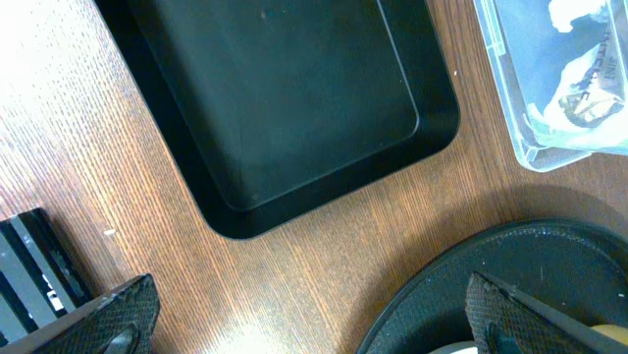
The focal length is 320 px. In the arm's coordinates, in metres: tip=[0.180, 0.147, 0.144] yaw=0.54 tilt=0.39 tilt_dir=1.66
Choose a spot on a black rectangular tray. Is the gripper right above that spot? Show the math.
Black rectangular tray: at (297, 91)
Spot straight below the gripper: (280, 200)
Gap right in the image ~ 0.014 m
Gap up in the image ~ 0.081 m
Image right, in the arm's axes = (cos(yaw), sin(yaw)) = (cos(0.54), sin(0.54)) = (0.858, 0.514)
Image up, in the arm's axes = (-sin(yaw), cos(yaw)) = (-0.514, 0.858)
Move = gap right * image right + gap up * image up = 0.014 * (0.858, 0.514) + 0.081 * (-0.514, 0.858) = (-0.030, 0.077) m
New position = tip + move = (0.180, 0.147) + (-0.030, 0.077) = (0.150, 0.224) m
Length of the move = sqrt((-0.030)**2 + 0.077**2) = 0.083 m
Lined up (within 0.02 m)? 0.083 >= 0.02, so no
